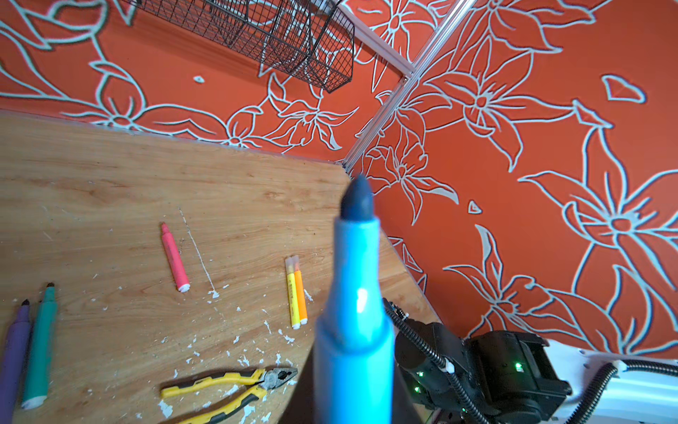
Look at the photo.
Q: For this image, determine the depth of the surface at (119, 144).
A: The depth is 460 mm.
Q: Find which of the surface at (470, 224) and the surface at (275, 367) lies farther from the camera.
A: The surface at (470, 224), by depth.
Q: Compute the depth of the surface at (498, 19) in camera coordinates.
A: Looks like 644 mm.
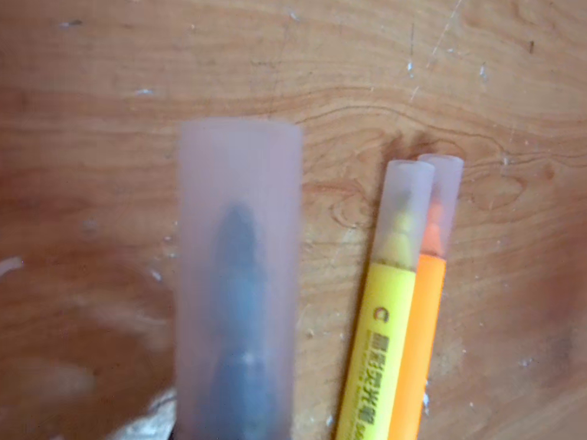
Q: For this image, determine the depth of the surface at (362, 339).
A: The depth is 144 mm.
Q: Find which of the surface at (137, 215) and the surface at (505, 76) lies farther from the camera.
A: The surface at (505, 76), by depth.
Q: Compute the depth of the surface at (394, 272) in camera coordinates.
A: Looks like 144 mm.
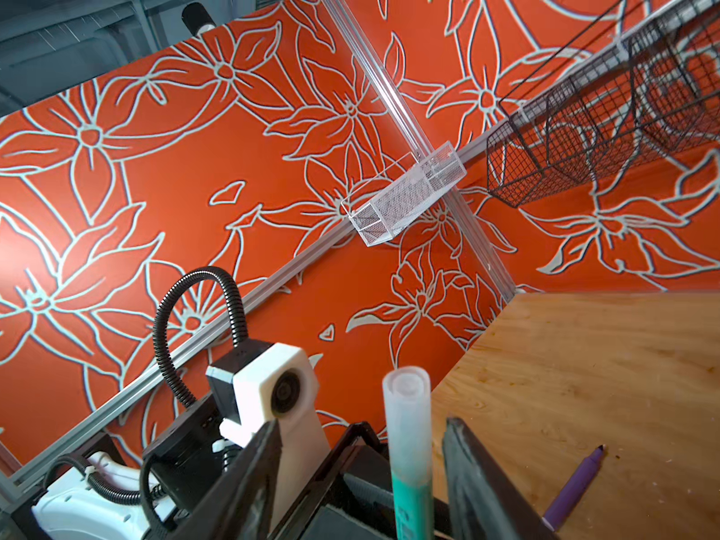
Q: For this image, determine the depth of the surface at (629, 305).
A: The depth is 563 mm.
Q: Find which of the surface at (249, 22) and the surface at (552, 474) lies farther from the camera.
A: The surface at (249, 22), by depth.
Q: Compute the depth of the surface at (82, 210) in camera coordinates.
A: Looks like 570 mm.
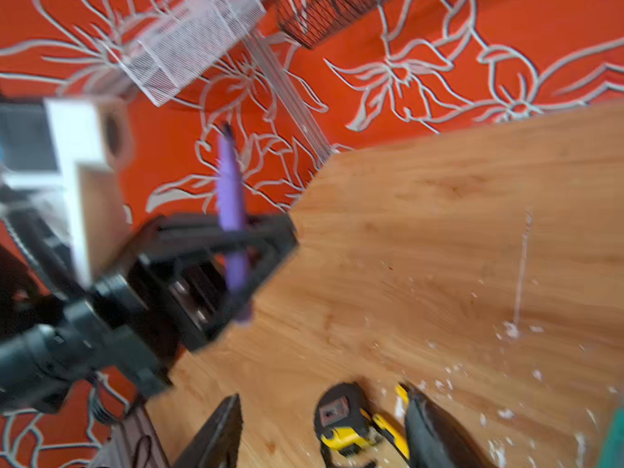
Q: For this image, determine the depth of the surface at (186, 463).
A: The depth is 68 mm.
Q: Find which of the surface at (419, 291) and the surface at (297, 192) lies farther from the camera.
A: The surface at (297, 192), by depth.
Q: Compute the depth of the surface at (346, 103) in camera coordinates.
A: Looks like 756 mm.
